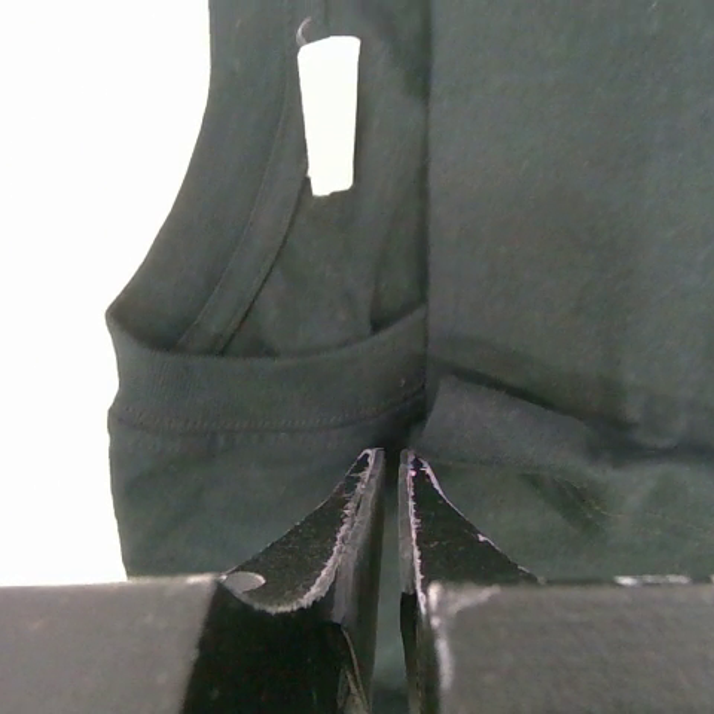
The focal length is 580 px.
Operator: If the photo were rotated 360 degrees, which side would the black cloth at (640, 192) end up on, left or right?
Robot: Right
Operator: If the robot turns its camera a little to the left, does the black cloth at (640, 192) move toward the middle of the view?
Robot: No
